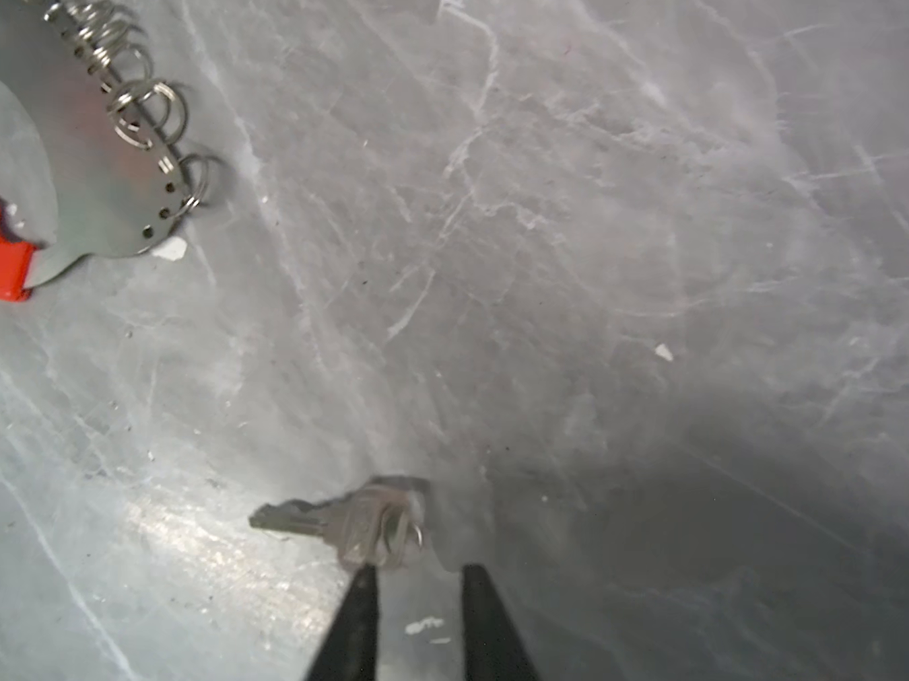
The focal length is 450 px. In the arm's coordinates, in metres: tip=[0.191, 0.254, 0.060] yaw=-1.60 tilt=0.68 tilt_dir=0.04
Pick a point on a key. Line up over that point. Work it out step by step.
Key: at (355, 524)
Where the gripper would land: (423, 535)
Gap right in the picture: about -0.021 m
Gap up in the picture: about 0.003 m
Picture right, in the arm's axes = (cos(yaw), sin(yaw)) = (cos(-1.60), sin(-1.60)) = (-0.029, -1.000)
Picture up, in the arm's axes = (-sin(yaw), cos(yaw)) = (1.000, -0.029)
Move = gap right * picture right + gap up * picture up = -0.021 * (-0.029, -1.000) + 0.003 * (1.000, -0.029) = (0.004, 0.021) m
Target = tip + move = (0.191, 0.254) + (0.004, 0.021) = (0.195, 0.275) m
Length of the move = sqrt(0.004^2 + 0.021^2) = 0.021 m
Already lined up (within 0.02 m)? 0.021 >= 0.02, so no
